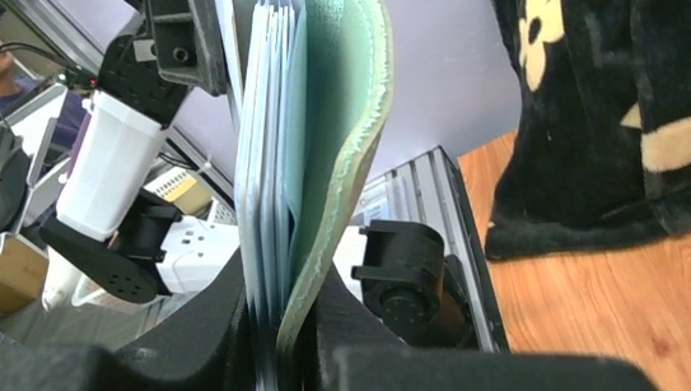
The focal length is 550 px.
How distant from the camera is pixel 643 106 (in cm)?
44.4

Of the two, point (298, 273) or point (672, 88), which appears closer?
point (298, 273)

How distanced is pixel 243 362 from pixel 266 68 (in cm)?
5.2

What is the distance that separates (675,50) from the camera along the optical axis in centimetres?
43.0

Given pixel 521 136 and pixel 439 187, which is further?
pixel 439 187

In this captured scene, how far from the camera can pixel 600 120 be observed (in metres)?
0.478

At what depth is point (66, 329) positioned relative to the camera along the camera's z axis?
309.8 centimetres

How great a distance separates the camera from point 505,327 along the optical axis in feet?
1.758

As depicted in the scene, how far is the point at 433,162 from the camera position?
0.774 meters

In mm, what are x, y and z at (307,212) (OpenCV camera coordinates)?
(-7, 3, 100)

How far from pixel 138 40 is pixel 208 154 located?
19.10 inches

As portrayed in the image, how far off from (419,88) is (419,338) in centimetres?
36.0

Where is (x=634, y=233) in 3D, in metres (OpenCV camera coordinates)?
(0.261, 0.034, 0.514)

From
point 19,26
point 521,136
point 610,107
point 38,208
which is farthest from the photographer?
point 19,26

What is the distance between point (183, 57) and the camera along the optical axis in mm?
218

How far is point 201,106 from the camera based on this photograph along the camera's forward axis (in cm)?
73.9

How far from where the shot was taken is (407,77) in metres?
0.722

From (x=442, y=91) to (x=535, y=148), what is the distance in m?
0.212

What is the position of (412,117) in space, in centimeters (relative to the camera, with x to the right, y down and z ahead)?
(9.2, -10.8, 76.3)

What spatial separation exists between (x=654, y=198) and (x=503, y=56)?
282mm

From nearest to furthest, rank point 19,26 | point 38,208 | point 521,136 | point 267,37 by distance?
point 267,37, point 38,208, point 521,136, point 19,26

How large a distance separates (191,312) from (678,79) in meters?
0.451

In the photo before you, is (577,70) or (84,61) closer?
(577,70)
